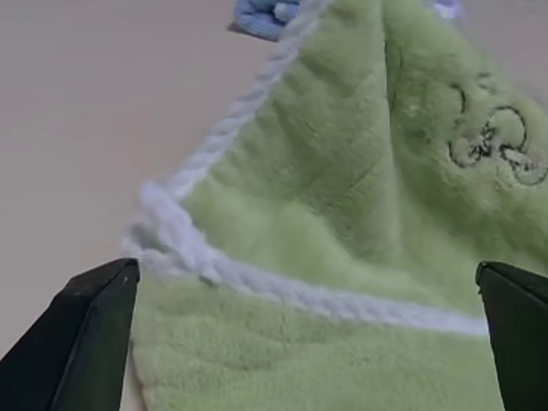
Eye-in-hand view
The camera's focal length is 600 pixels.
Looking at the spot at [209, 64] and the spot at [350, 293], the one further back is the spot at [209, 64].
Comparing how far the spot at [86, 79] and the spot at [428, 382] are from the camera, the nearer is the spot at [428, 382].
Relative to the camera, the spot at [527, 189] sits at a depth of 24.4 cm.
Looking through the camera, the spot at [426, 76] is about 24.8 cm away.
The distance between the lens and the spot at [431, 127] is 25.2 cm.
